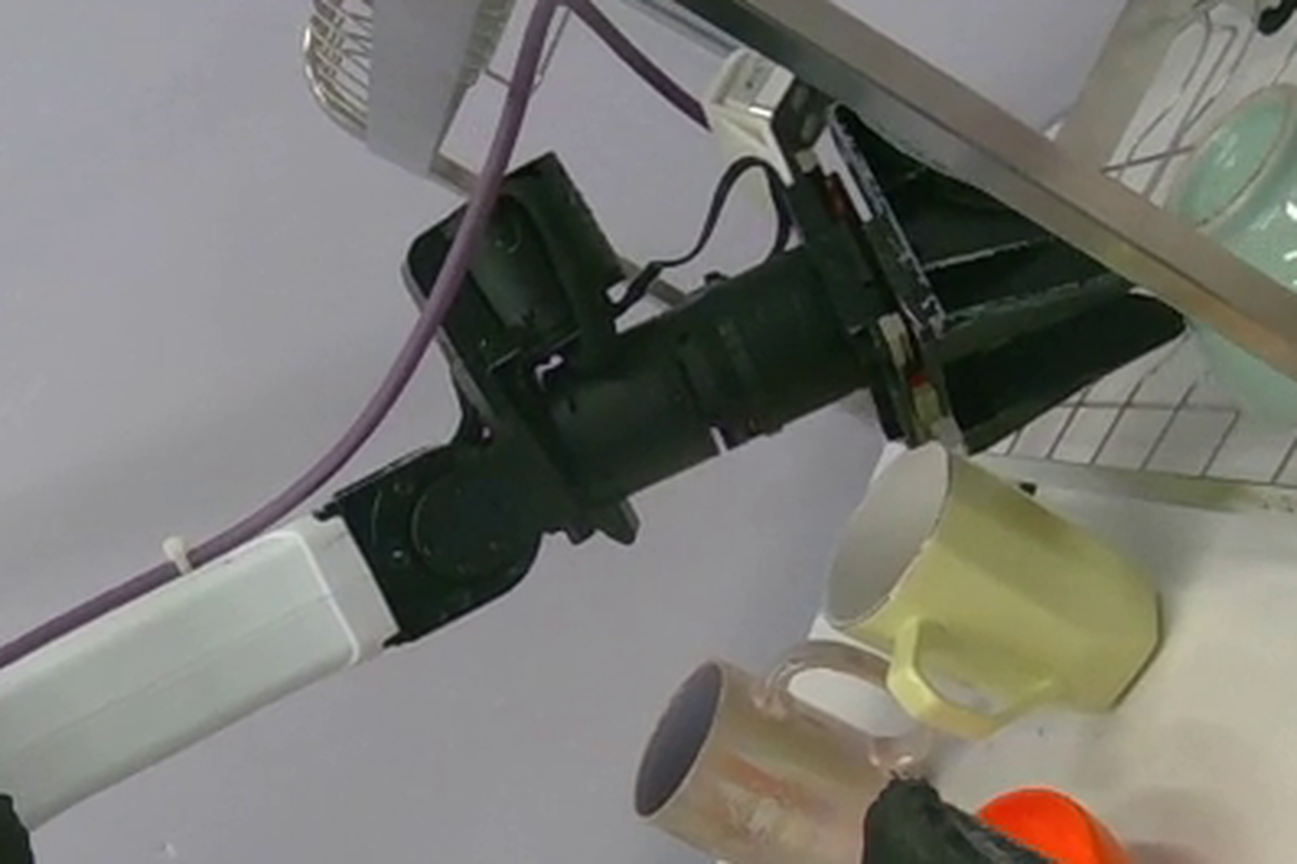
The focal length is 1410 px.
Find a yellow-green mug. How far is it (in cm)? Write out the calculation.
Location: (1005, 611)
Opposite edges: (844, 528), (1119, 697)
Size in pixels = sqrt((1119 - 844)**2 + (697 - 528)**2) = 323 px
Real size ~ 12.4 cm
Distance = focal length * real size / size in pixels = 1410 * 12.4 / 323 = 54.1 cm
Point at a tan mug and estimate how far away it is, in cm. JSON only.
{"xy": [764, 774], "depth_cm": 63.3}
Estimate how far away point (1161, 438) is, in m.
0.597
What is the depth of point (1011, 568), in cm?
52.0
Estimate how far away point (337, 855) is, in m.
0.868
